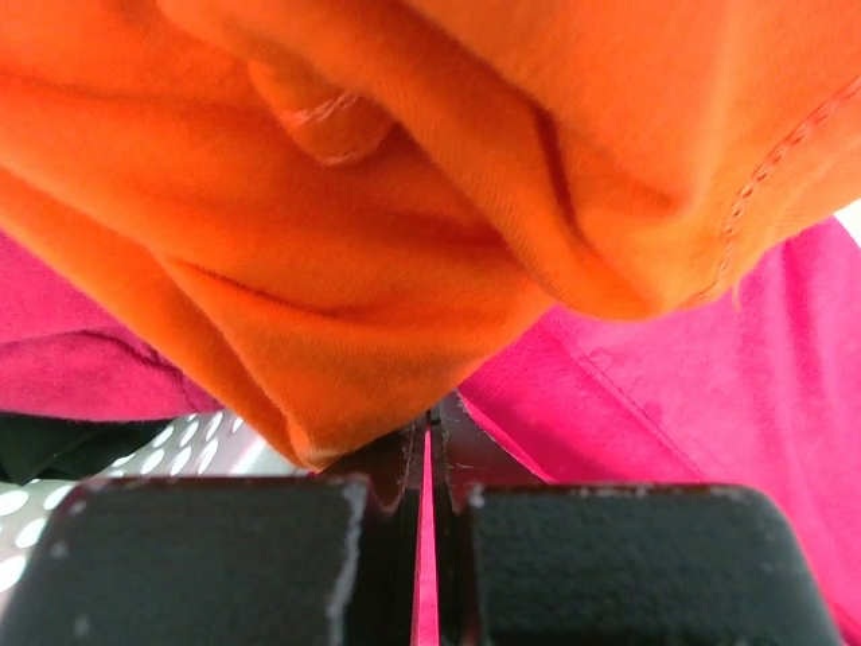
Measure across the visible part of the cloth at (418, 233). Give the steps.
Real size ≈ 11.7 cm
Edge pixels: (11, 233), (795, 233)
Apparent size = 795 - 11 = 784 px
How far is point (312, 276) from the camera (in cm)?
7.3
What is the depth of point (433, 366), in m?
0.081
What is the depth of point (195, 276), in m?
0.070
